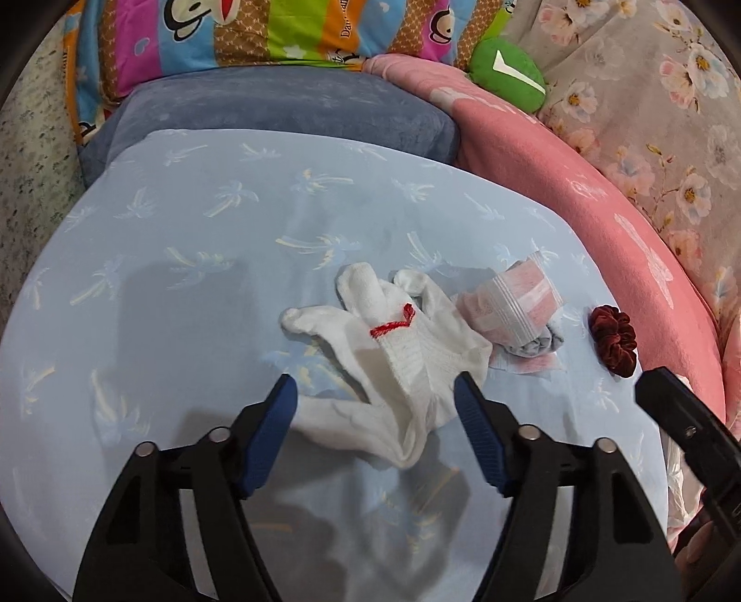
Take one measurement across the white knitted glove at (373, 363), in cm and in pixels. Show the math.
Real span ≈ 9.7 cm
Edges: (307, 306), (444, 424)
Apparent span = √((444 - 307)² + (424 - 306)²) = 181 px
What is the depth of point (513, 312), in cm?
13.6
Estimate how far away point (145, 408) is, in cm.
10.1
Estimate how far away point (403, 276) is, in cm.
18.9
